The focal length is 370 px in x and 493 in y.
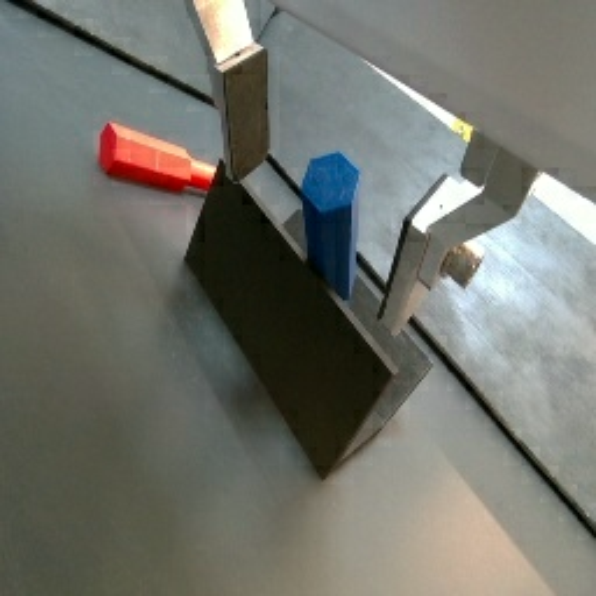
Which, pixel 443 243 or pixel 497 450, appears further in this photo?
pixel 497 450

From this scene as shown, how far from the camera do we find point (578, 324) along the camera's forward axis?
0.348 meters

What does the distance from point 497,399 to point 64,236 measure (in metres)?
0.343

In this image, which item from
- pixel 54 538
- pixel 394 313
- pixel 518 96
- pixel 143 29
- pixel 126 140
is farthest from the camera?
pixel 143 29

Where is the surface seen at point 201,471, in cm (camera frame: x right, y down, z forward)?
(-3.1, 4.4, 12.6)

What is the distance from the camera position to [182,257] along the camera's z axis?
0.208m

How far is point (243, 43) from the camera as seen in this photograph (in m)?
0.139

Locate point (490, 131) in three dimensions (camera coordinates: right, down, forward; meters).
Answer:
(0.036, -0.023, 0.066)

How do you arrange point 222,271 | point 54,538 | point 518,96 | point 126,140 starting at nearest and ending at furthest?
point 518,96
point 54,538
point 222,271
point 126,140

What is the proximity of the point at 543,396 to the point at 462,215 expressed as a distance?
30.4cm

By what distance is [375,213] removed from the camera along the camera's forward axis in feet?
1.374

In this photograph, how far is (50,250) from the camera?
0.152 m

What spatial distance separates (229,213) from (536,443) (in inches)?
11.80

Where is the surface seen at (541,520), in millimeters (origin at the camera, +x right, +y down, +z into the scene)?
(173, 114, 250)

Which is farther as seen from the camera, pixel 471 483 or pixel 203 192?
pixel 203 192

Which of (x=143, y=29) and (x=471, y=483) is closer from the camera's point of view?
(x=471, y=483)

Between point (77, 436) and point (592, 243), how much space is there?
0.476 metres

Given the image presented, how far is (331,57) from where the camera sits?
0.533 metres

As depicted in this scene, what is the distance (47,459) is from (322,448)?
10.0cm

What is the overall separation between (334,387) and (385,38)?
0.104 meters

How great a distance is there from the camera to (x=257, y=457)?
0.144m

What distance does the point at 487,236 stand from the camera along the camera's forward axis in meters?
0.394

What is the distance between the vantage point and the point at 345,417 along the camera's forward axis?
0.493ft
